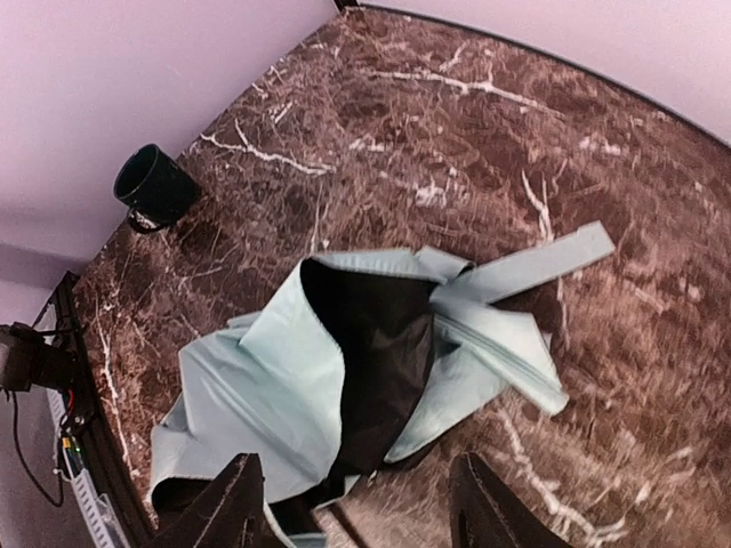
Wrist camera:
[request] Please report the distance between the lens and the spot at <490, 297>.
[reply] About 294 mm.
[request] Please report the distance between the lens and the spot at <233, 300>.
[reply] About 407 mm.
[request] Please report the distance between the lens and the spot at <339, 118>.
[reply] About 462 mm.
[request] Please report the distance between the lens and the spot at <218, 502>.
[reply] About 68 mm.
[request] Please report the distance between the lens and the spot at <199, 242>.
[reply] About 466 mm.
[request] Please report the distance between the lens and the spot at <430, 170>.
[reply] About 380 mm.
